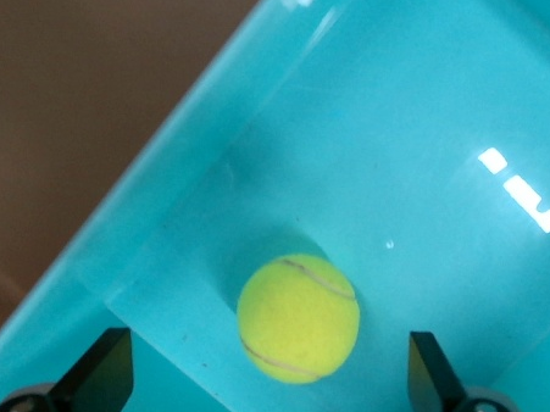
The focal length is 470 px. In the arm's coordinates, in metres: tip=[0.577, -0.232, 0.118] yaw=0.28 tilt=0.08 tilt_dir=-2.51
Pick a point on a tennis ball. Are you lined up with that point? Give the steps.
Tennis ball: at (298, 309)
Going straight down, the gripper lands at: (293, 269)
Offset right in the picture ≈ 0.004 m
Offset up in the picture ≈ -0.017 m
Picture right, in the arm's axes = (cos(yaw), sin(yaw)) = (cos(0.28), sin(0.28)) = (0.961, 0.276)
Picture up, in the arm's axes = (-sin(yaw), cos(yaw)) = (-0.276, 0.961)
Move = offset right × picture right + offset up × picture up = 0.004 × (0.961, 0.276) + (-0.017) × (-0.276, 0.961) = (0.009, -0.015) m
Goal = tip + move = (0.577, -0.232) + (0.009, -0.015) = (0.586, -0.247) m
Distance to move = √(0.009² + (-0.015)²) = 0.017 m
Lined up (within 0.02 m)? 0.017 < 0.02, so yes
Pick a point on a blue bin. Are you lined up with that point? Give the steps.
Blue bin: at (446, 110)
Going straight down, the gripper lands at: (293, 269)
Offset right in the picture ≈ 0.083 m
Offset up in the picture ≈ 0.077 m
Picture right, in the arm's axes = (cos(yaw), sin(yaw)) = (cos(0.28), sin(0.28)) = (0.961, 0.276)
Picture up, in the arm's axes = (-sin(yaw), cos(yaw)) = (-0.276, 0.961)
Move = offset right × picture right + offset up × picture up = 0.083 × (0.961, 0.276) + 0.077 × (-0.276, 0.961) = (0.059, 0.097) m
Goal = tip + move = (0.577, -0.232) + (0.059, 0.097) = (0.636, -0.135) m
Distance to move = √(0.059² + 0.097²) = 0.114 m
Lined up (within 0.02 m)? 0.114 ≥ 0.02, so no
